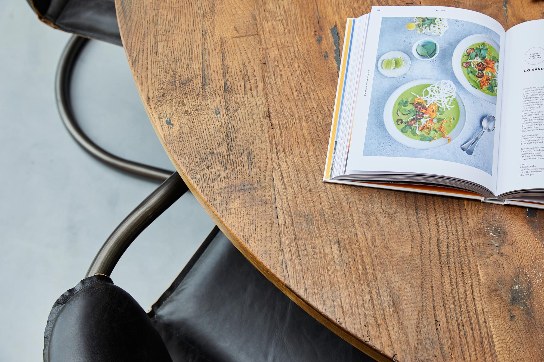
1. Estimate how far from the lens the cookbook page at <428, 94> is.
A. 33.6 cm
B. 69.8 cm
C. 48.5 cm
B
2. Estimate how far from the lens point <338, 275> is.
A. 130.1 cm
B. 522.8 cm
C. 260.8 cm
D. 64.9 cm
D
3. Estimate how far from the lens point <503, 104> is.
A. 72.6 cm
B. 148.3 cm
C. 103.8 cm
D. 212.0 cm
A
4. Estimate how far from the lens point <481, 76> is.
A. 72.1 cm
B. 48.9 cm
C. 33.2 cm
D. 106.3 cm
A
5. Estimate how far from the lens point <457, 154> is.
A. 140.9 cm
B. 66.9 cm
B
